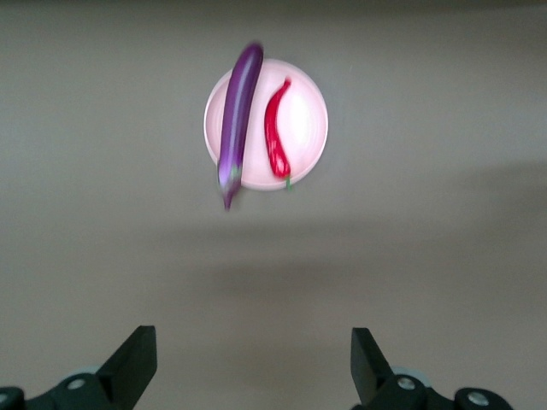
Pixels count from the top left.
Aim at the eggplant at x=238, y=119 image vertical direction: Up.
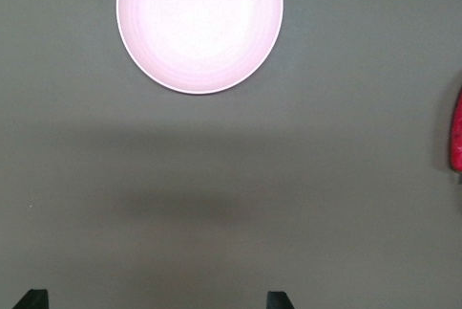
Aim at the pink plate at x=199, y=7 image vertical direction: Up.
